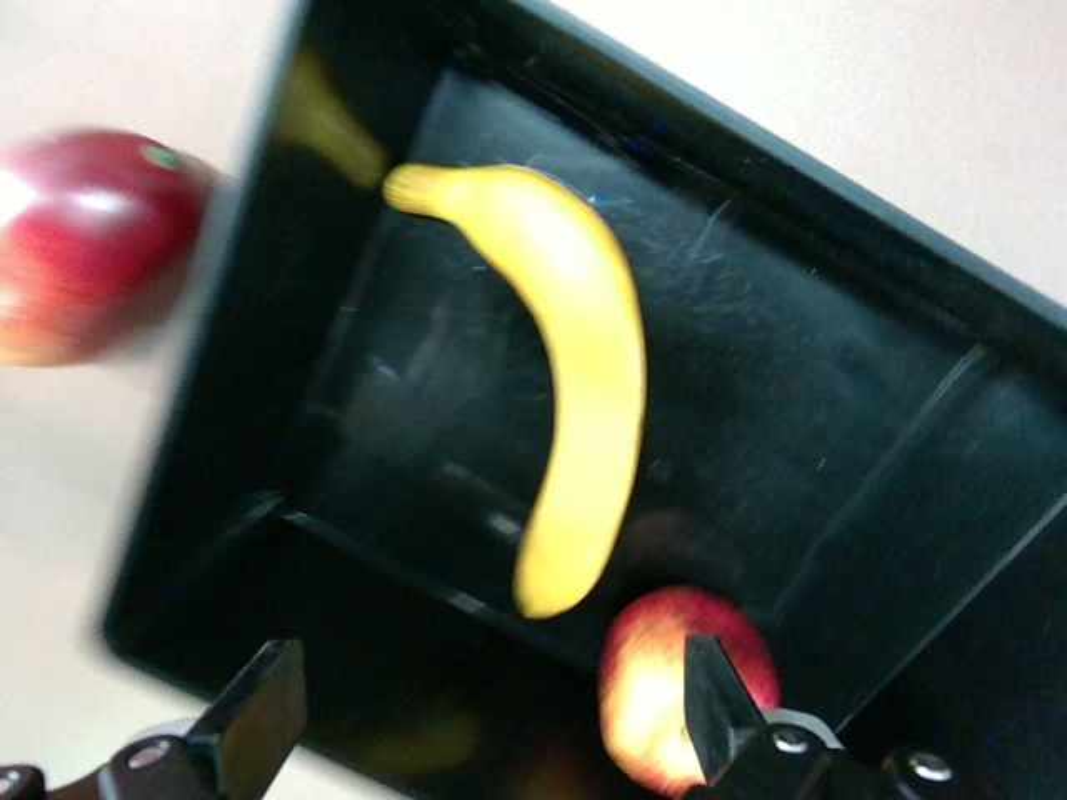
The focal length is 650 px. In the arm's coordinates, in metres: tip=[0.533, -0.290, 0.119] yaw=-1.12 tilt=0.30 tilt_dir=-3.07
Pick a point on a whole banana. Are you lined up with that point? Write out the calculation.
Whole banana: at (584, 382)
Spot straight below the gripper: (547, 444)
Gap right in the image ≈ 0.018 m
Gap up in the image ≈ 0.042 m
Image right, in the arm's axes = (cos(yaw), sin(yaw)) = (cos(-1.12), sin(-1.12)) = (0.436, -0.900)
Image up, in the arm's axes = (-sin(yaw), cos(yaw)) = (0.900, 0.436)
Move = gap right × image right + gap up × image up = 0.018 × (0.436, -0.900) + 0.042 × (0.900, 0.436) = (0.046, 0.002) m
Goal = tip + move = (0.533, -0.290) + (0.046, 0.002) = (0.579, -0.288) m
Length of the move = √(0.046² + 0.002²) = 0.046 m
Lined up (within 0.02 m)? 0.046 ≥ 0.02, so no
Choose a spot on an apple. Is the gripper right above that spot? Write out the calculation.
Apple: at (667, 690)
Spot straight below the gripper: (547, 444)
Gap right in the image ≈ 0.053 m
Gap up in the image ≈ -0.077 m
Image right, in the arm's axes = (cos(yaw), sin(yaw)) = (cos(-1.12), sin(-1.12)) = (0.436, -0.900)
Image up, in the arm's axes = (-sin(yaw), cos(yaw)) = (0.900, 0.436)
Move = gap right × image right + gap up × image up = 0.053 × (0.436, -0.900) + (-0.077) × (0.900, 0.436) = (-0.046, -0.081) m
Goal = tip + move = (0.533, -0.290) + (-0.046, -0.081) = (0.487, -0.371) m
Length of the move = √((-0.046)² + (-0.081)²) = 0.093 m
Lined up (within 0.02 m)? 0.093 ≥ 0.02, so no
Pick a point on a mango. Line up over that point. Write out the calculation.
Mango: at (85, 242)
Spot straight below the gripper: (547, 444)
Gap right in the image ≈ -0.151 m
Gap up in the image ≈ 0.093 m
Image right, in the arm's axes = (cos(yaw), sin(yaw)) = (cos(-1.12), sin(-1.12)) = (0.436, -0.900)
Image up, in the arm's axes = (-sin(yaw), cos(yaw)) = (0.900, 0.436)
Move = gap right × image right + gap up × image up = -0.151 × (0.436, -0.900) + 0.093 × (0.900, 0.436) = (0.018, 0.176) m
Goal = tip + move = (0.533, -0.290) + (0.018, 0.176) = (0.551, -0.114) m
Length of the move = √(0.018² + 0.176²) = 0.177 m
Lined up before moving (within 0.02 m)? 0.177 ≥ 0.02, so no
